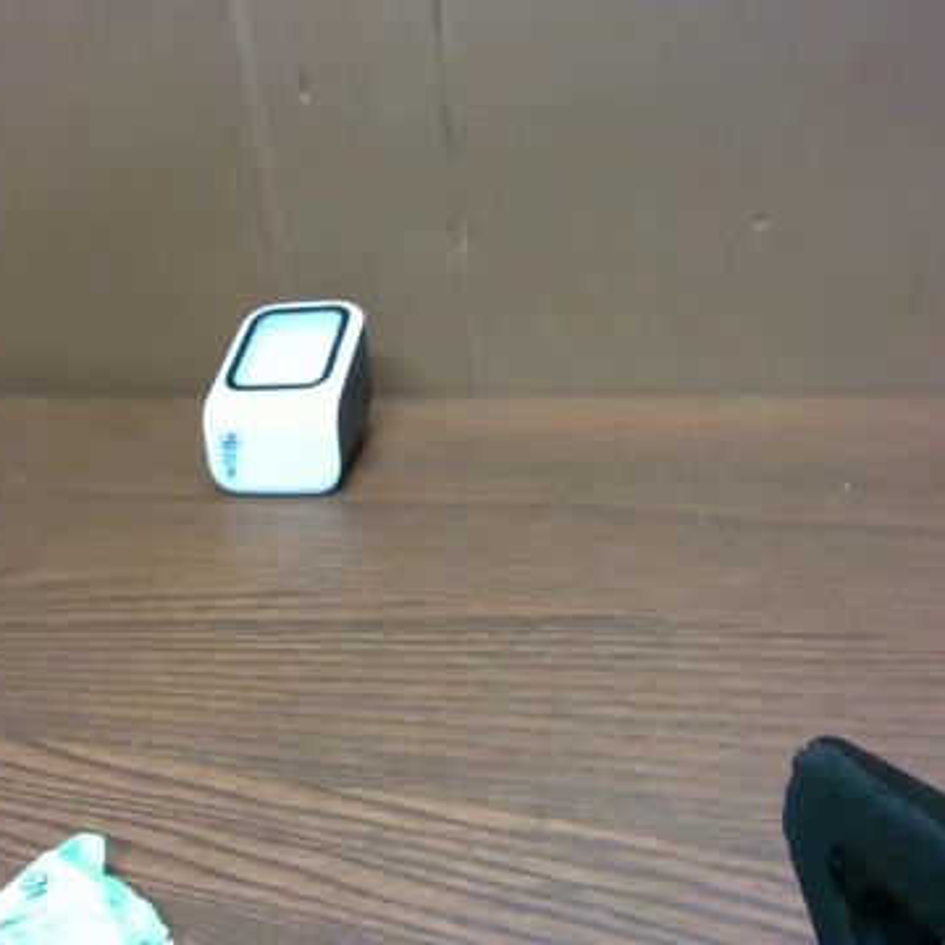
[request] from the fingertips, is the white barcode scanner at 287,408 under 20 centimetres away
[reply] nope
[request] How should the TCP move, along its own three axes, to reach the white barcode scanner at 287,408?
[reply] 5.7 centimetres left; 11.1 centimetres down; 41.5 centimetres forward
